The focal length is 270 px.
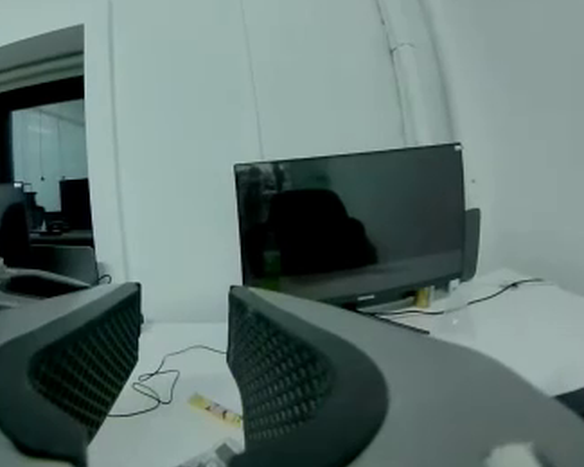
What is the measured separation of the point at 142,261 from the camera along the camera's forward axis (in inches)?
31.28

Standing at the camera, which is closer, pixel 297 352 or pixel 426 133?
pixel 297 352

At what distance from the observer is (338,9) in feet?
2.626

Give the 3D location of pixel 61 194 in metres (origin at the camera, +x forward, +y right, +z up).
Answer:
(0.837, -0.920, 0.116)

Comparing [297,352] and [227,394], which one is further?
[227,394]

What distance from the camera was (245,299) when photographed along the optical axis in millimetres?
101

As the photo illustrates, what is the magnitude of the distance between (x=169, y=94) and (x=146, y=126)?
130 millimetres

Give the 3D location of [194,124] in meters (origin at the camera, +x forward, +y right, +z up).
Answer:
(0.746, -0.282, 0.329)

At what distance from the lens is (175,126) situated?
0.729 metres

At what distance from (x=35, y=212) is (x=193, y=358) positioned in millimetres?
947

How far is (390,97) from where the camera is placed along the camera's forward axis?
3.007ft

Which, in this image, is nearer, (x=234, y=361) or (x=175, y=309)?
(x=234, y=361)

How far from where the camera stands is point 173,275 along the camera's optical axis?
32.71 inches

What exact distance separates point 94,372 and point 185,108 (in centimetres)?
82.2

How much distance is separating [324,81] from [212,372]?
0.894m

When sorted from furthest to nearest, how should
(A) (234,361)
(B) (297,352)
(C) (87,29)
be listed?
(C) (87,29)
(A) (234,361)
(B) (297,352)

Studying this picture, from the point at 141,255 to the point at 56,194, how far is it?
1.743 feet

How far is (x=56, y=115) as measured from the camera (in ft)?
2.472

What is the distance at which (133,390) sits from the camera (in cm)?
50.8

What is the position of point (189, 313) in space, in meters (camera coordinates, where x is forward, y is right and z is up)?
(0.870, -0.319, -0.277)

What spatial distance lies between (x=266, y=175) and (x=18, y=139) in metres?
1.158

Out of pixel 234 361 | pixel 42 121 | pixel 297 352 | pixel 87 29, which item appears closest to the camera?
pixel 297 352

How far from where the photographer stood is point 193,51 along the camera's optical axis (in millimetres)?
690
